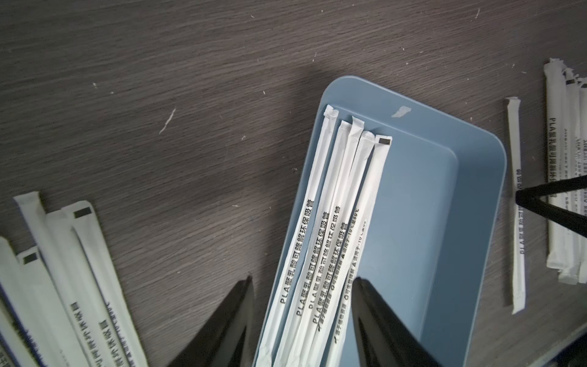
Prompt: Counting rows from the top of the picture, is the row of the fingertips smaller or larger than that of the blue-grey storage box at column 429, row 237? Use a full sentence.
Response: The row number is larger for the fingertips.

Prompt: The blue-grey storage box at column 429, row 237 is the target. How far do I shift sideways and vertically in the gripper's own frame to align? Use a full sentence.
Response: The sideways and vertical offset from the gripper's axis to the blue-grey storage box at column 429, row 237 is 13.8 centimetres to the right and 6.2 centimetres down.

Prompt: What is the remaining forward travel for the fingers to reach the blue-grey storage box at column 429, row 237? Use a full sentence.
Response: The blue-grey storage box lies ahead of the gripper tips, along the gripper axis, by 10.3 centimetres.

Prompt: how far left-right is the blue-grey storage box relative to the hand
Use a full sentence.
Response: I need to move sideways to line up with the blue-grey storage box, and the move is 13.8 centimetres to the right.

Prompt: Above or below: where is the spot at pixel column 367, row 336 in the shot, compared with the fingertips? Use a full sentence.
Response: The spot at pixel column 367, row 336 appears below the fingertips in the shot.

